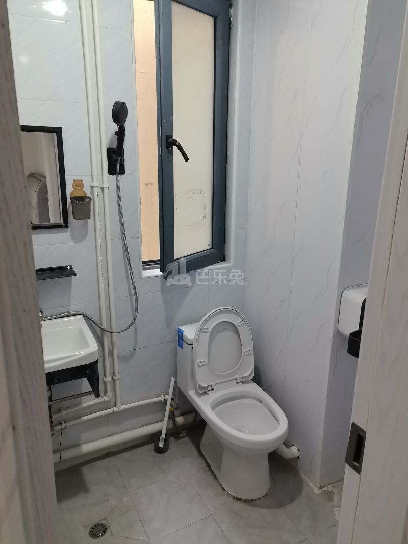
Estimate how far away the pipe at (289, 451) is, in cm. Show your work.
Edge pixels: (276, 451), (299, 455)
Real size ≈ 12.3 cm
Size in the image = sqrt((299 - 276)^2 + (455 - 451)^2) = 23 px
Focal length ≈ 420 px
Depth = focal length * real size / size in the image = 420 * 12.3 / 23 = 224.6 cm
